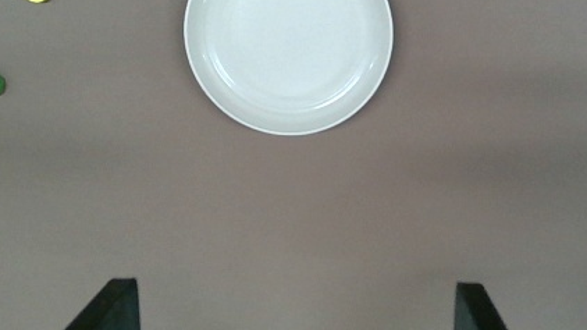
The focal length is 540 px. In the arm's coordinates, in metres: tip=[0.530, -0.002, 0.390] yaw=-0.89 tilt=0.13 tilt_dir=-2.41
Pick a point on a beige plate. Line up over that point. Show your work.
Beige plate: pixel (288, 32)
Going straight down, the gripper lands at: (319, 62)
Error right in the picture: about -0.030 m
Error up in the picture: about 0.030 m
Picture right, in the arm's axes = (cos(yaw), sin(yaw)) = (cos(-0.89), sin(-0.89)) = (0.629, -0.777)
Picture up, in the arm's axes = (-sin(yaw), cos(yaw)) = (0.777, 0.629)
Move = error right * picture right + error up * picture up = -0.030 * (0.629, -0.777) + 0.030 * (0.777, 0.629) = (0.004, 0.042) m
Goal = tip + move = (0.530, -0.002) + (0.004, 0.042) = (0.534, 0.040) m
Distance to move = sqrt(0.004^2 + 0.042^2) = 0.042 m
Lined up already (within 0.02 m)? 0.042 >= 0.02, so no
